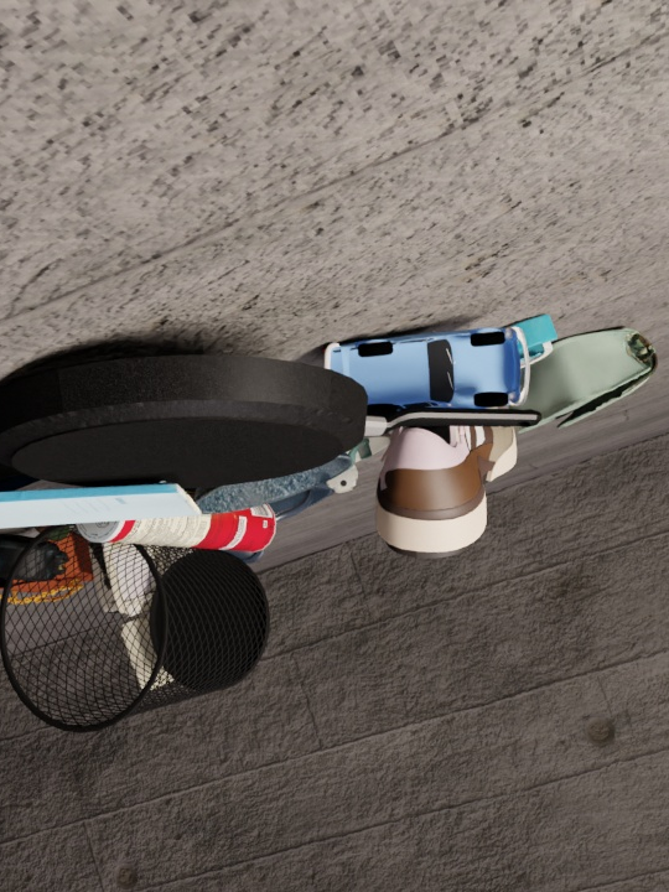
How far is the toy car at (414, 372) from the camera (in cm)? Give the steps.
Edges: (325, 367), (528, 349)
Actual span across the line of sight ≈ 14.1 cm
Apparent span = √((528 - 325)² + (367 - 349)²) = 204 px
Focal length ≈ 1140 px
Depth = focal length · actual span / apparent span = 1140 · 14.1 / 204 = 78.8 cm
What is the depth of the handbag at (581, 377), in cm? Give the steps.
Edges: (522, 406), (648, 340)
Actual span across the line of sight ≈ 13.5 cm
Apparent span = √((648 - 522)² + (406 - 340)²) = 142 px
Depth = focal length · actual span / apparent span = 1140 · 13.5 / 142 = 108.4 cm
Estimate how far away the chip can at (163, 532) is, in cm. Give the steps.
Edges: (87, 541), (276, 523)
Actual span across the line of sight ≈ 16.4 cm
Apparent span = √((276 - 87)² + (541 - 523)²) = 190 px
Depth = focal length · actual span / apparent span = 1140 · 16.4 / 190 = 98.4 cm
